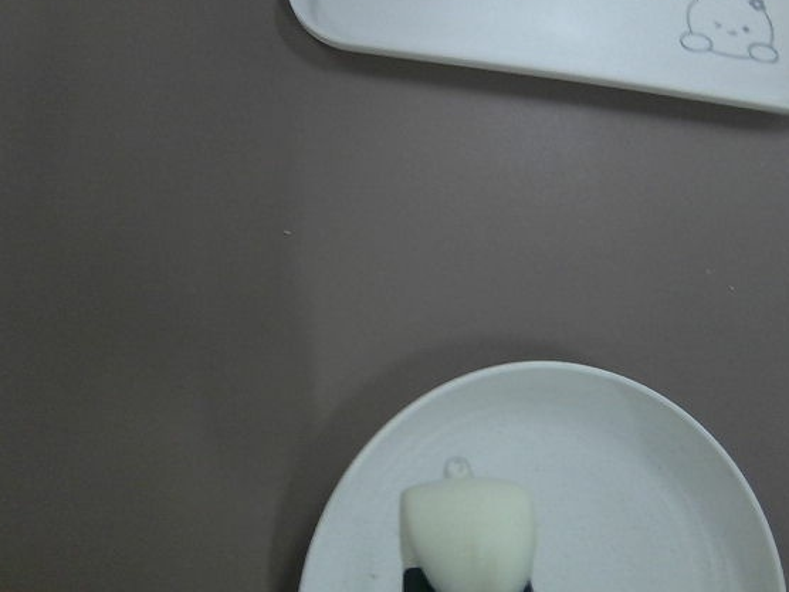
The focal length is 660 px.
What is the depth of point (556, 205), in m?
0.316
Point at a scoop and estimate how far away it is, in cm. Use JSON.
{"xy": [469, 531], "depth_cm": 12.0}
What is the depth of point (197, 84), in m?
0.307
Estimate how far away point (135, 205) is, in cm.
28.8
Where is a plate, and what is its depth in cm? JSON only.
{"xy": [701, 3], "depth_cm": 35.8}
